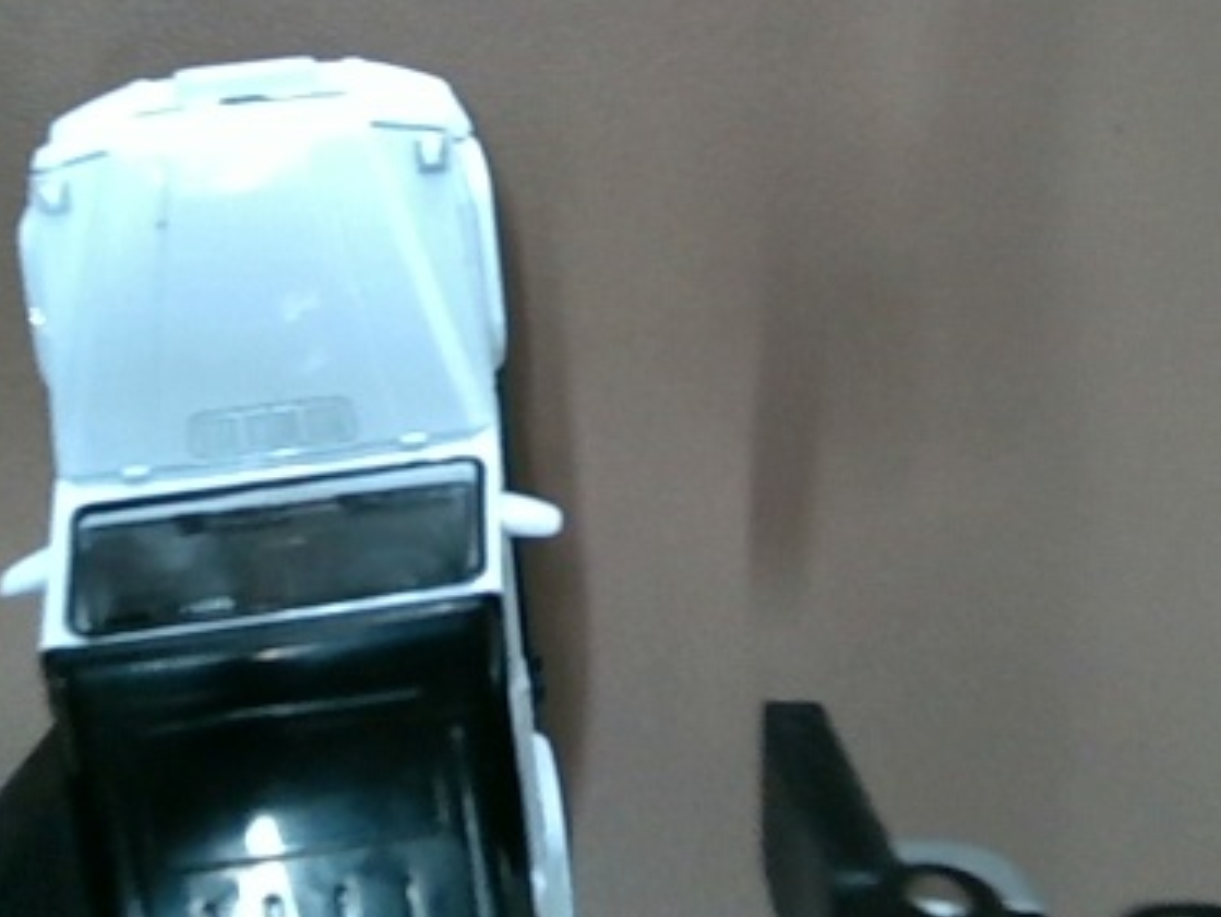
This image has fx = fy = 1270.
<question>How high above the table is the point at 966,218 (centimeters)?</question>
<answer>It's 0.0 centimetres up.</answer>
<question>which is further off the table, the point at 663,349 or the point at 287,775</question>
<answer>The point at 287,775 is higher.</answer>
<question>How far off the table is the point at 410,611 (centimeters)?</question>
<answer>Its height is 4.4 centimetres.</answer>
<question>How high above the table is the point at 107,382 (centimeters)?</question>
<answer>Its height is 2.8 centimetres.</answer>
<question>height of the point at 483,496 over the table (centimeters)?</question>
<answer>It's 3.3 centimetres up.</answer>
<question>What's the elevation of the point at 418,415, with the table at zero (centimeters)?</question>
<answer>Its height is 2.8 centimetres.</answer>
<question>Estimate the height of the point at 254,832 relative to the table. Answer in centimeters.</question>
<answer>Its height is 4.7 centimetres.</answer>
